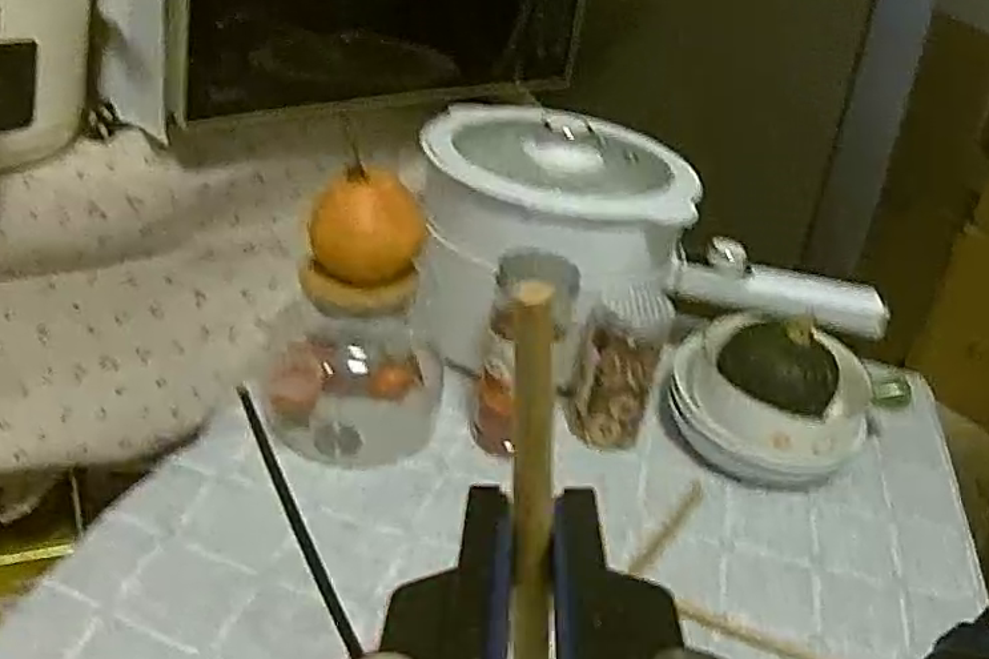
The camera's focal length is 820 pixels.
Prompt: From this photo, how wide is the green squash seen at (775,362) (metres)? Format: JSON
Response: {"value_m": 0.093}

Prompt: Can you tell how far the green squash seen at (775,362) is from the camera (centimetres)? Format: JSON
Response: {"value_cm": 60.0}

